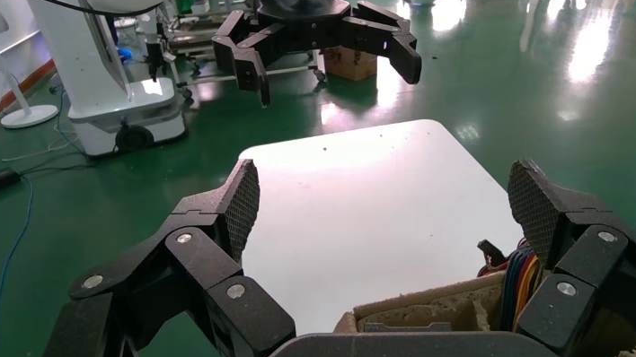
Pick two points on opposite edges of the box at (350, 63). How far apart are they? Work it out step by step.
True size ≈ 41.8 cm
Endpoints: (324, 58), (377, 70)
Apparent size = sqrt((377 - 324)^2 + (70 - 58)^2) = 54 px
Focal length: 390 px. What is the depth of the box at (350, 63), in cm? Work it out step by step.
Distance = focal length * true size / apparent size = 390 * 41.8 / 54 = 301.9 cm
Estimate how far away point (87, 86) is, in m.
1.908
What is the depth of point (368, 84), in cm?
278.5
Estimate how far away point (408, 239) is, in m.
0.718
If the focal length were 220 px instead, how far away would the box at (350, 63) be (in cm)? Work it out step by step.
Distance = focal length * true size / apparent size = 220 * 41.8 / 54 = 170.3 cm
